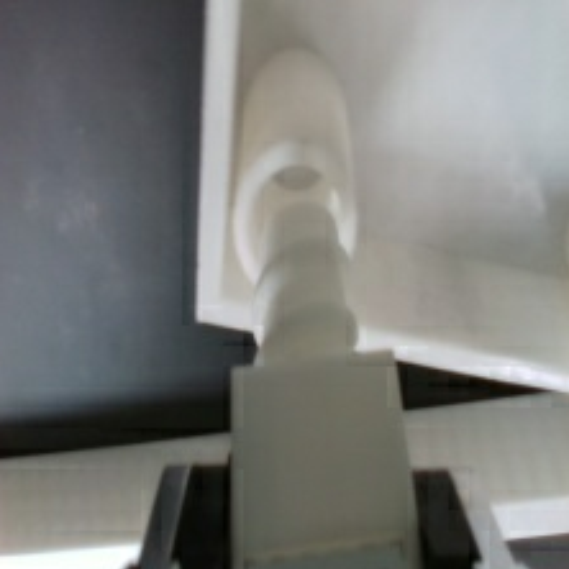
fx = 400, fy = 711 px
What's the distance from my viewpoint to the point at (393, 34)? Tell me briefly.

Approximately 11 cm.

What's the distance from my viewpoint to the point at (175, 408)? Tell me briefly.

Approximately 20 cm.

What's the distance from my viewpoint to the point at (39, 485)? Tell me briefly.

Approximately 20 cm.

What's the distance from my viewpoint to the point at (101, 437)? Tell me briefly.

Approximately 21 cm.

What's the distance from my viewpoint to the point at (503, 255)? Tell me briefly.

Approximately 15 cm.

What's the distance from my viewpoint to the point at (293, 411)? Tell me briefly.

Approximately 7 cm.

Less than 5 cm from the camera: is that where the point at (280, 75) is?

no

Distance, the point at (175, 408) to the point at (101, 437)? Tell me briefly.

About 4 cm, straight-line.

